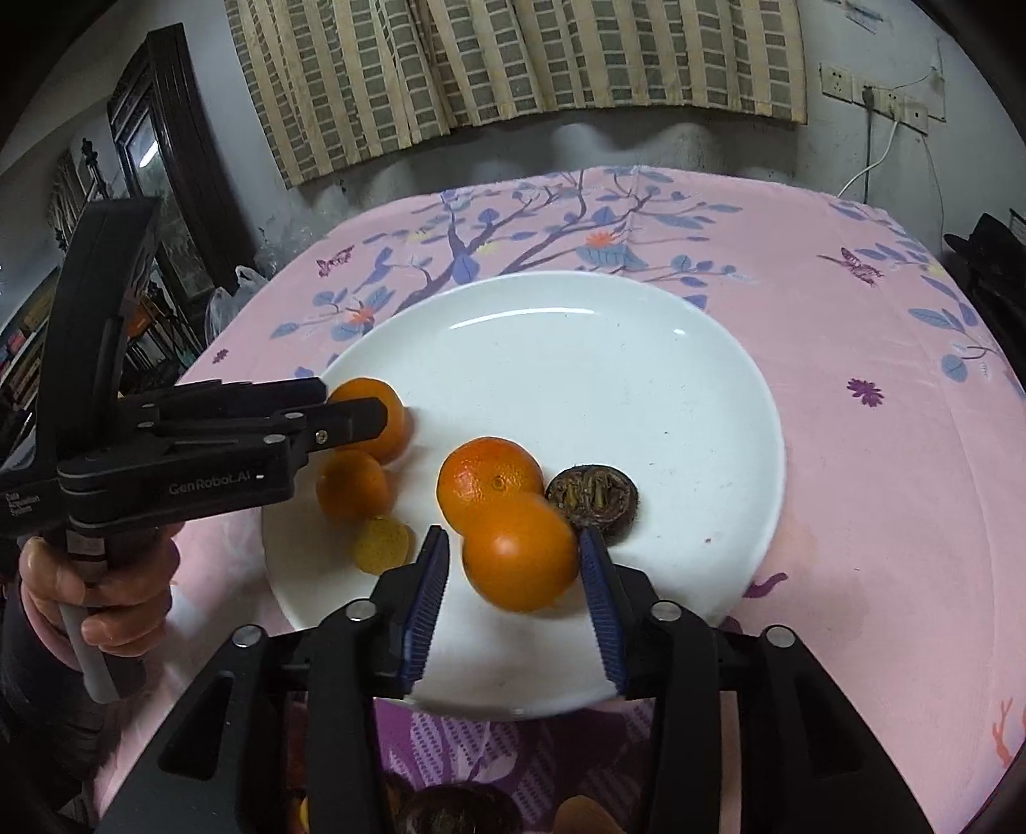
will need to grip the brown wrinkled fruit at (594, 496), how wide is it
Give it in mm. 37 mm or so.
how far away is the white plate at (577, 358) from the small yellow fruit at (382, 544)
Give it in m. My estimate is 0.149 m.
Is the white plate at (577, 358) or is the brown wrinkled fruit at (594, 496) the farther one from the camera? The white plate, by depth.
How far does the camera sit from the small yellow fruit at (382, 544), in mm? Roughly 159 mm from the viewpoint.
